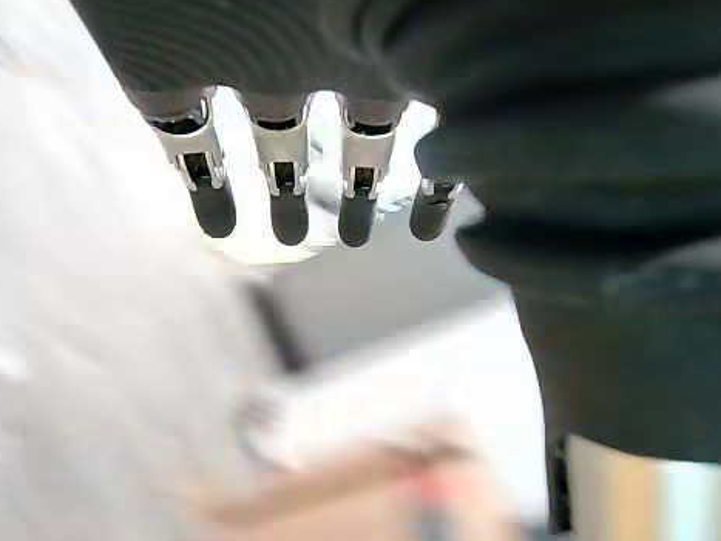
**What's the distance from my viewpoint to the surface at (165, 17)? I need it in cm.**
About 7.6 cm.

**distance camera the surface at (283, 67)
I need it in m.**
It's about 0.085 m away.

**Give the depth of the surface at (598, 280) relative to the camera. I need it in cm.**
Somewhere near 5.0 cm.

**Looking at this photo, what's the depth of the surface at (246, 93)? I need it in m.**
I'd estimate 0.104 m.

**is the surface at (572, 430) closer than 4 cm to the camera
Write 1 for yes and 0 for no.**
0

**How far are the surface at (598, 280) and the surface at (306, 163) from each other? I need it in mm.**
Approximately 149 mm.

